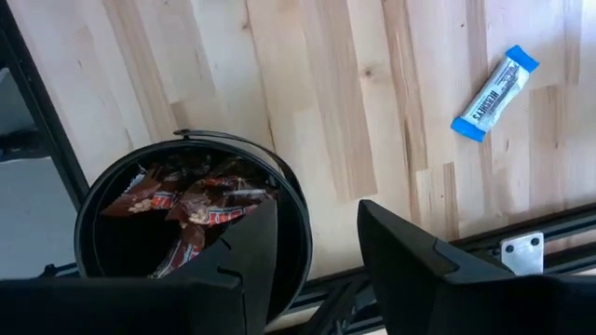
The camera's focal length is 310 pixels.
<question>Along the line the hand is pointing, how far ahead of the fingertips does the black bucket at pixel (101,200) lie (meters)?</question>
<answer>about 0.071 meters</answer>
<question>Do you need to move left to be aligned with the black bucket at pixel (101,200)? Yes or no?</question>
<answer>yes</answer>
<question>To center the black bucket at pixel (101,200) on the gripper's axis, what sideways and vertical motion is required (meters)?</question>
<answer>left: 0.131 meters, then down: 0.031 meters</answer>
